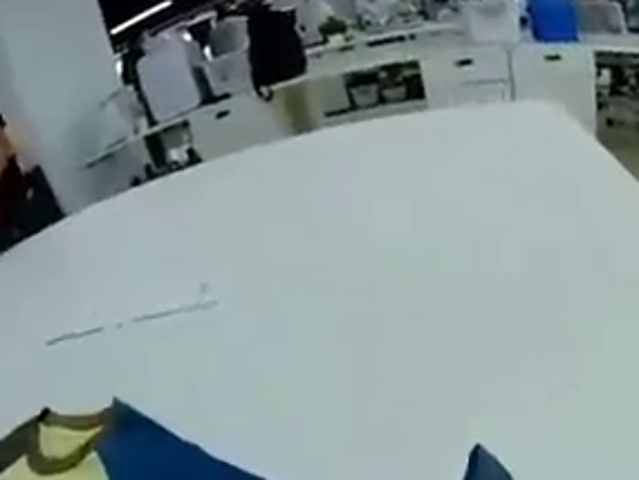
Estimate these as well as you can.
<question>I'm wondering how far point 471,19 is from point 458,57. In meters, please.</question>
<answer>around 0.202 meters</answer>
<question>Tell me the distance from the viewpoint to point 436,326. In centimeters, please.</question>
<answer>around 29.9 centimeters</answer>
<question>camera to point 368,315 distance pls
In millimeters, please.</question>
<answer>around 331 millimeters</answer>
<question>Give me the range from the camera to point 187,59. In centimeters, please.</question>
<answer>around 226.8 centimeters</answer>
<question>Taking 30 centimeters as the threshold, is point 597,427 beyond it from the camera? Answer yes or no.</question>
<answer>no</answer>
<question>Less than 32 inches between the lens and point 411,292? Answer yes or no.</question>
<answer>yes</answer>
